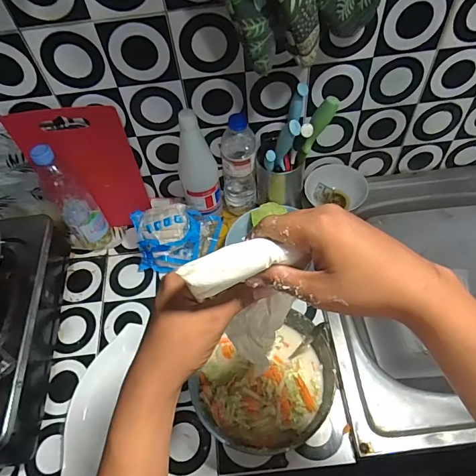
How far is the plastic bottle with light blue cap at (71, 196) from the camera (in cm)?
70.5
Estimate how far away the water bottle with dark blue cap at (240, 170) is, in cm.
72.8
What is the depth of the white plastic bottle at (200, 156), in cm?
69.6
